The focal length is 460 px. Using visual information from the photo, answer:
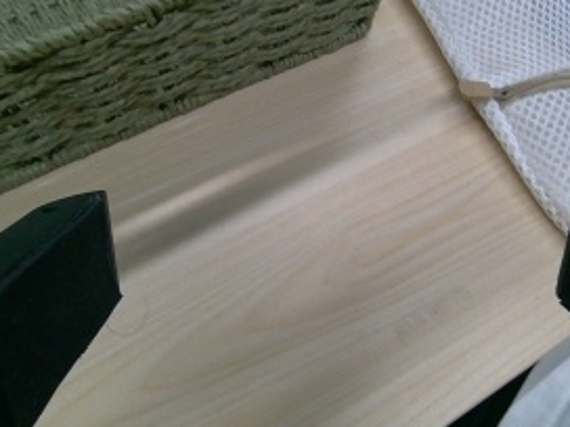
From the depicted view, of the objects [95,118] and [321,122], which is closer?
[95,118]

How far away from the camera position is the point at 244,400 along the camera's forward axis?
17.5 centimetres

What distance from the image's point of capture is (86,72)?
16.2 centimetres

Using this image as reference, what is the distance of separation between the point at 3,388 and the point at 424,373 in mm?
158

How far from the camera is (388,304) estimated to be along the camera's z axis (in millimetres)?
192

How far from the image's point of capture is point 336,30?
0.223 m

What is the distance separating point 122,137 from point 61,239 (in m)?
0.144

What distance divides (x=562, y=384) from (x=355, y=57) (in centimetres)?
18.1

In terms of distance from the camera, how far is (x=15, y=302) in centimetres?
6.5

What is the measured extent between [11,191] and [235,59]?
11.2cm

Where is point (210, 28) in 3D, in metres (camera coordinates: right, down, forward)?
(-0.028, -0.072, 0.176)

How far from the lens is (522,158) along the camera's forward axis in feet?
0.716

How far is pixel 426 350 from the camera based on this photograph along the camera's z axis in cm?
18.6

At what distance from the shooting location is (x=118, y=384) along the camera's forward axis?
175mm

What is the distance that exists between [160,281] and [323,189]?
8.2 cm

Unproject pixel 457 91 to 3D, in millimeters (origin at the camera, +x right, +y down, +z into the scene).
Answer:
(92, -65, 236)

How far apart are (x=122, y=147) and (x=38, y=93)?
0.052 meters

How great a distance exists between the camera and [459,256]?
0.662 feet

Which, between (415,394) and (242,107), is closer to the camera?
(415,394)

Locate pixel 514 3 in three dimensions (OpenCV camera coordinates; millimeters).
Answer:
(128, -118, 245)

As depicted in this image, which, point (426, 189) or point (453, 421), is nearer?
point (453, 421)
